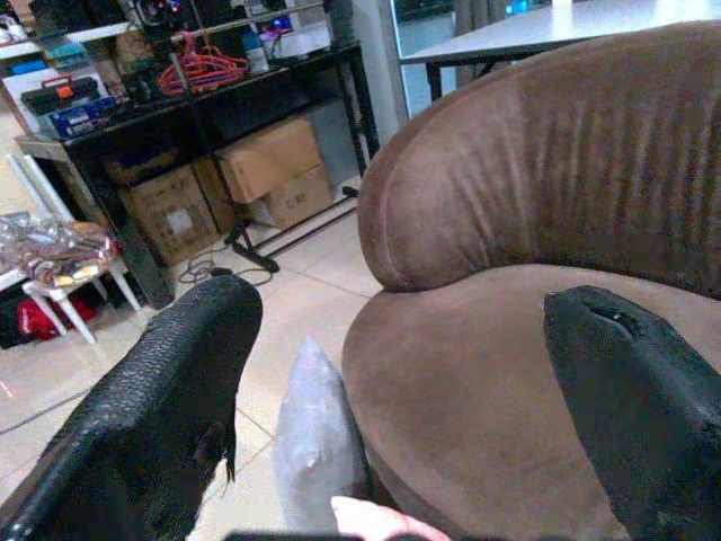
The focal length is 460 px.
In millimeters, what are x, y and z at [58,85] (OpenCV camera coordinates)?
(-1182, -711, 1755)

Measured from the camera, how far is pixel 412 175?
0.803 meters

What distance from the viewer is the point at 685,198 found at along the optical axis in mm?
666

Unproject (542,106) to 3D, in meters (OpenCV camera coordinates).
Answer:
(0.304, -0.279, 0.781)

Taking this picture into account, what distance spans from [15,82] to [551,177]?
6.440ft

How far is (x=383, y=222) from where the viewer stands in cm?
80.9

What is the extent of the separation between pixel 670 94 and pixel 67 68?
80.59 inches

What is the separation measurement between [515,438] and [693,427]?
0.526 m

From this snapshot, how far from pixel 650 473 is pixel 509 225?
0.810 metres

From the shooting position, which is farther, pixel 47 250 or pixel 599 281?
pixel 47 250

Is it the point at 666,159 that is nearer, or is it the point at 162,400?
the point at 162,400

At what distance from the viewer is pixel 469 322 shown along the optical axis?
2.361 feet

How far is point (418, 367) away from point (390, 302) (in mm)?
204

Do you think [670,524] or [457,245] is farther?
[457,245]

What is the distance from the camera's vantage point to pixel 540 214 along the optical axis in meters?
0.813

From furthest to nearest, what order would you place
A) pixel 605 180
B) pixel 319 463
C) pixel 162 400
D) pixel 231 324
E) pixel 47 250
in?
1. pixel 47 250
2. pixel 605 180
3. pixel 319 463
4. pixel 231 324
5. pixel 162 400

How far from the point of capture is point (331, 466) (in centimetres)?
62.1

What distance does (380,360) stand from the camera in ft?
2.340

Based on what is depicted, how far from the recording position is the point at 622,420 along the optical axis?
2.88 inches

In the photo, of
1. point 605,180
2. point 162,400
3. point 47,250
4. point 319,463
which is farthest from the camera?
point 47,250

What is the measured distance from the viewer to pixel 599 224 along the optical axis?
759 mm

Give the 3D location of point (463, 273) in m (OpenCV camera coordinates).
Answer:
(0.187, 0.007, 0.866)

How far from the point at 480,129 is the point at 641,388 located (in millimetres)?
805
